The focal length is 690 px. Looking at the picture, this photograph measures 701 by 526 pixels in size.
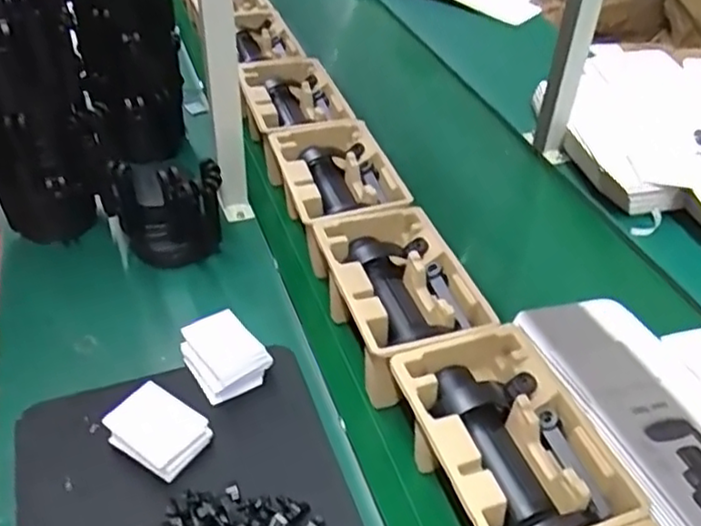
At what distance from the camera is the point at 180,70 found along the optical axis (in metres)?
1.151

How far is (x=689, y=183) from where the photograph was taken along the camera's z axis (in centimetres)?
106.4

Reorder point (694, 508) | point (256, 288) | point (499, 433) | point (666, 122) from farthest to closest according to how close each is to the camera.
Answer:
1. point (666, 122)
2. point (256, 288)
3. point (499, 433)
4. point (694, 508)

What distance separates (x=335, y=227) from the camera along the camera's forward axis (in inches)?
33.06

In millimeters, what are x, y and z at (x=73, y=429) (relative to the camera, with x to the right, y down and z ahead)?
(-288, 173, 716)

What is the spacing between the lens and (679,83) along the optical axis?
123.0 cm

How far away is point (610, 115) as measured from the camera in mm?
1202

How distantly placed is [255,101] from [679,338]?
709 millimetres

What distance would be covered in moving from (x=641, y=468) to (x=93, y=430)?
529 mm

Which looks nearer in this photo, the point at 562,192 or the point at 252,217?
the point at 252,217

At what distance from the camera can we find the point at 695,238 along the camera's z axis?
104.5cm

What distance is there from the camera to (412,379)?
66.8cm

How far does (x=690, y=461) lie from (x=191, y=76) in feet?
3.141

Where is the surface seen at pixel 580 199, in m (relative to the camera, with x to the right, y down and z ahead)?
(0.436, -0.120, 1.302)

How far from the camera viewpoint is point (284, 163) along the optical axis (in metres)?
0.978

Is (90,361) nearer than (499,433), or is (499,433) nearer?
(499,433)

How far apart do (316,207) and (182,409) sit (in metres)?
0.322

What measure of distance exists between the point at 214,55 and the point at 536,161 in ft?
2.192

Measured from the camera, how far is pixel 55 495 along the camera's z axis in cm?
67.6

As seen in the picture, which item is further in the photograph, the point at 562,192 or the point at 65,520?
the point at 562,192

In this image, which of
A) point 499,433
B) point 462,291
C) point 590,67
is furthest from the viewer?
point 590,67

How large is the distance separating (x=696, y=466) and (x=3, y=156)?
82.4 centimetres

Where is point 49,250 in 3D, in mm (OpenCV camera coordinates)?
(-423, -17, 970)
